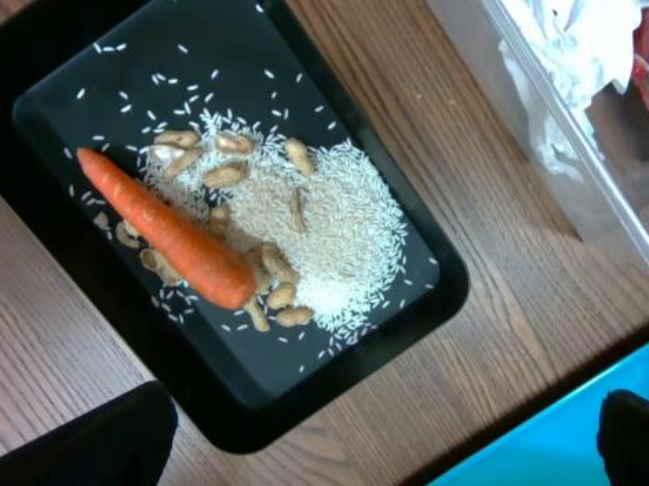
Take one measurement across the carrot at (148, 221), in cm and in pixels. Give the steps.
True size: about 12.2 cm
Opposite edges: (87, 177), (249, 296)
Size in the image = sqrt((249 - 87)^2 + (296 - 177)^2) = 201 px
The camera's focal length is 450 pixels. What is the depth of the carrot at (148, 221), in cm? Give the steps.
Depth = focal length * true size / size in the image = 450 * 12.2 / 201 = 27.3 cm
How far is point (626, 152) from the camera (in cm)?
30.4
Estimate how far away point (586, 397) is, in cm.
32.3
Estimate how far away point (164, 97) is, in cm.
27.7
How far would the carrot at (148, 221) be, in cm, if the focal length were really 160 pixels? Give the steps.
Depth = focal length * true size / size in the image = 160 * 12.2 / 201 = 9.7 cm
